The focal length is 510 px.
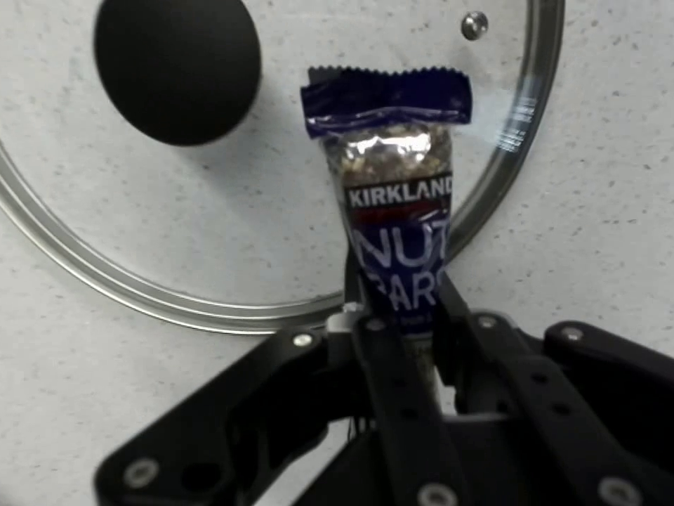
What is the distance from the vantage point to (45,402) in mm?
323

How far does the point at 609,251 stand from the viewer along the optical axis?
0.26 meters

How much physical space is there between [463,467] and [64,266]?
0.27 meters

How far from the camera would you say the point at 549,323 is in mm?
277

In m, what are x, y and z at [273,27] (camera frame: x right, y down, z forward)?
(-0.029, -0.102, 0.230)

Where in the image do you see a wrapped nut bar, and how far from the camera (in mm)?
(399, 193), 134 mm

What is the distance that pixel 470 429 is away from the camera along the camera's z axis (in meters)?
0.10

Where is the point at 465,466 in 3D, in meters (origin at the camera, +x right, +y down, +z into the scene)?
(0.021, 0.036, 0.087)

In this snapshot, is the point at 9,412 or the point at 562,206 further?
the point at 9,412

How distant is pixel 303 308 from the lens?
0.28 meters

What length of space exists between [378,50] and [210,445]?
7.62 inches

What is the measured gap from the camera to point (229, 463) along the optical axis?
3.53 inches

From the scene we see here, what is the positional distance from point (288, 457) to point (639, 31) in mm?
223

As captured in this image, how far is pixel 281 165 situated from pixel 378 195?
0.13m

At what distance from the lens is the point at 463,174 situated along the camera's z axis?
25.0cm

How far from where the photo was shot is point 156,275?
0.28m

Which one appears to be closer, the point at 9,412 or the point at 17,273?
the point at 17,273

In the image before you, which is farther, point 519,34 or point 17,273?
point 17,273
